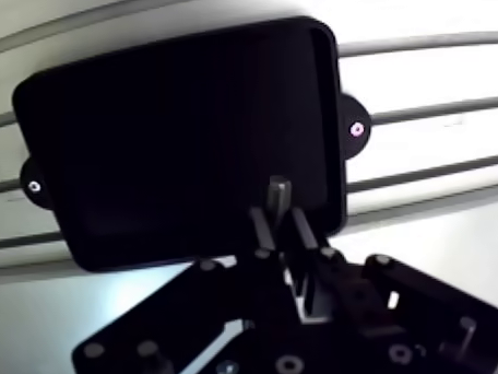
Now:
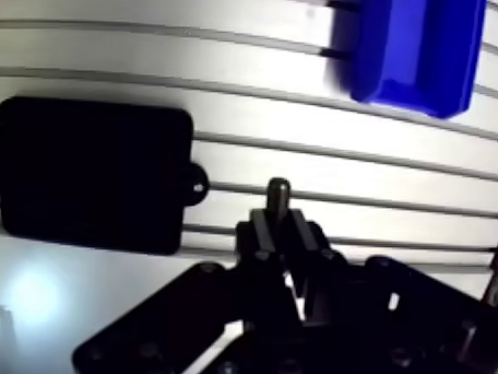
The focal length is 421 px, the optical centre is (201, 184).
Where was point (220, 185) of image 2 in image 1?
[385, 116]
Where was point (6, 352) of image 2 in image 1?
out of view
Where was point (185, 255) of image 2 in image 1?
[350, 229]
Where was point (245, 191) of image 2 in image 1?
[415, 117]
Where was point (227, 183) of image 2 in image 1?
[393, 111]
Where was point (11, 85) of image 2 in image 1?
[23, 60]
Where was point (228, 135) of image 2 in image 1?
[378, 39]
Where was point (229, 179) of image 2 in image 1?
[394, 105]
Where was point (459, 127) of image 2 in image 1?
out of view
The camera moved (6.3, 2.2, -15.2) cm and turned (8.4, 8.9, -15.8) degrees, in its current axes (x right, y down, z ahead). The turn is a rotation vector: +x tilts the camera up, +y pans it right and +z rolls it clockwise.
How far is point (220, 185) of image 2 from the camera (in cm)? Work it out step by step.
In image 1: (385, 116)
Lens distortion: too large to triangulate
Depth ~ 43.5 cm
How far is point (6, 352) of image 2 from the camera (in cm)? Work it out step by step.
In image 1: out of view, so can't triangulate
Depth ~ 50.0 cm
